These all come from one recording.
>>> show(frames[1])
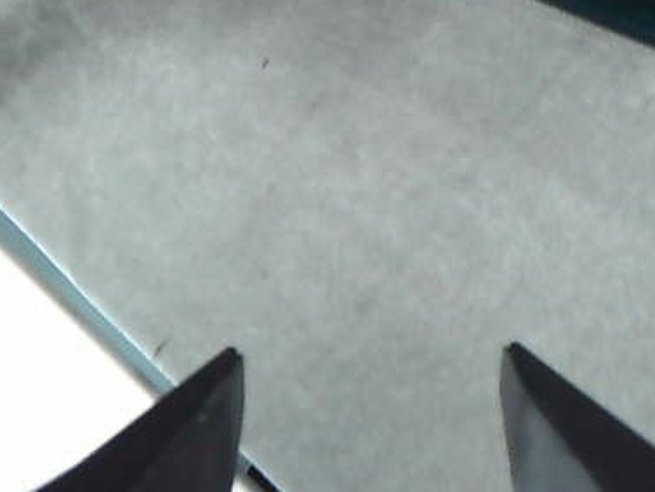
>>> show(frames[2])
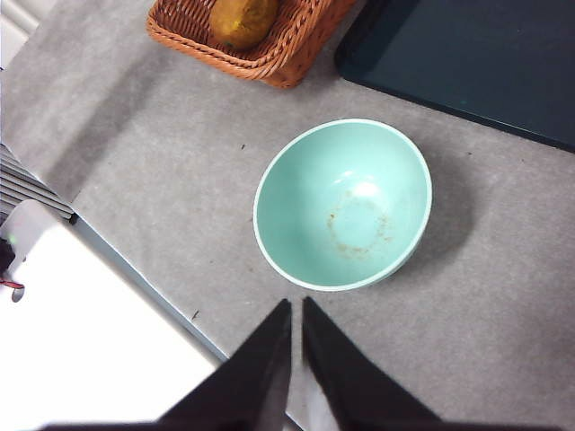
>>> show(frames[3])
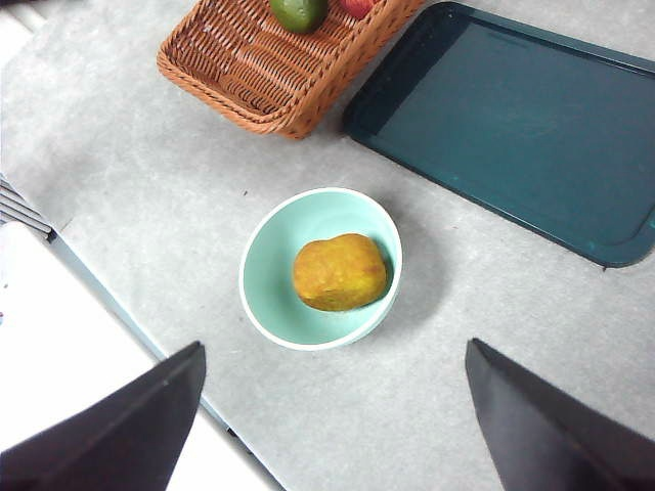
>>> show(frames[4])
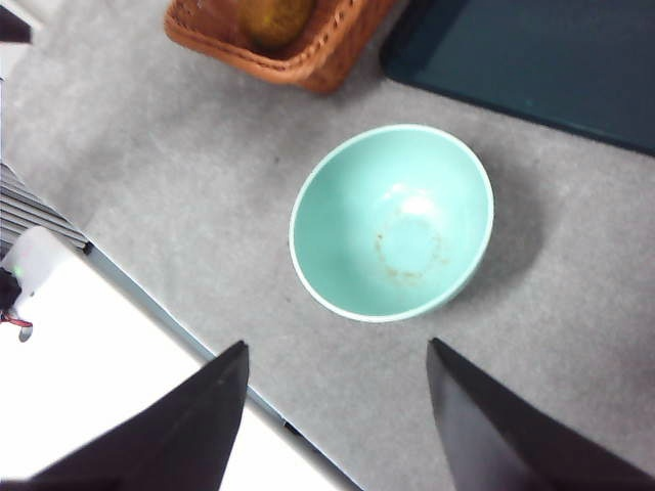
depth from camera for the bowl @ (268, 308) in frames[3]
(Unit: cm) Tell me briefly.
Looks like 32.8 cm.
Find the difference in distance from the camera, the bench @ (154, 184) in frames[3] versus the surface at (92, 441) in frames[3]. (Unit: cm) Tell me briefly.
Something like 39.8 cm.
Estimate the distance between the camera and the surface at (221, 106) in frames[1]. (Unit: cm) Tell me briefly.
The depth is 41.9 cm.
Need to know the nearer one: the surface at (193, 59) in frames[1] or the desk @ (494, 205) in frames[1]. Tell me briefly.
I'd say the desk @ (494, 205) in frames[1].
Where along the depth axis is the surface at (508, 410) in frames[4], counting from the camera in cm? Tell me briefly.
Around 8.4 cm.
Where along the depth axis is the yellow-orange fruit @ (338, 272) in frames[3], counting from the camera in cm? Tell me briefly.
Maybe 32.1 cm.
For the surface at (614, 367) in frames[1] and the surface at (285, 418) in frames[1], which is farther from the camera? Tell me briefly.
The more distant is the surface at (285, 418) in frames[1].
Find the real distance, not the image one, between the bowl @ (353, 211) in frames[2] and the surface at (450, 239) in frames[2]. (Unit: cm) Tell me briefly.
Approximately 7.2 cm.
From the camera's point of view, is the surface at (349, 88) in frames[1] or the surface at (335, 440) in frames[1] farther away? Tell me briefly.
I think the surface at (349, 88) in frames[1].
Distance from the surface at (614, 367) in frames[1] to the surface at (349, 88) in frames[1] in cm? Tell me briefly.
They're about 18.4 cm apart.
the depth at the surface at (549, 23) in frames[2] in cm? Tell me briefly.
Looks like 30.2 cm.
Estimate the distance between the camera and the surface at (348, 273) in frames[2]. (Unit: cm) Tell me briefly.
Somewhere near 28.4 cm.
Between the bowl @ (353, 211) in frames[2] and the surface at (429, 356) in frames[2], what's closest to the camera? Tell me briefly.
It's the surface at (429, 356) in frames[2].
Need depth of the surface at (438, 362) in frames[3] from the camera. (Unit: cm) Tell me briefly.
I'd estimate 32.4 cm.
